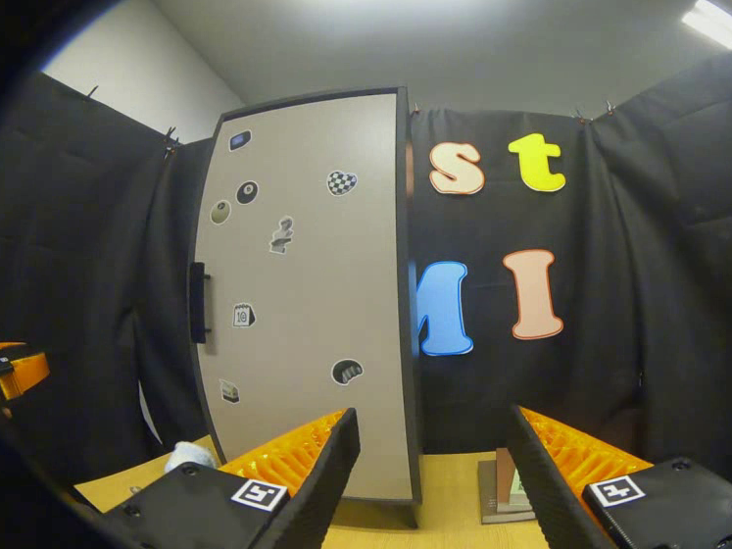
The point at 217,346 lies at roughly 0.449 meters from the camera.
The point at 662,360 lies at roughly 0.516 meters from the camera.
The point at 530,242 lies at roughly 0.868 meters from the camera.
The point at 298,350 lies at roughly 0.418 meters from the camera.
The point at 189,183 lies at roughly 1.069 meters from the camera.
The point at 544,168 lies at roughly 0.910 meters from the camera.
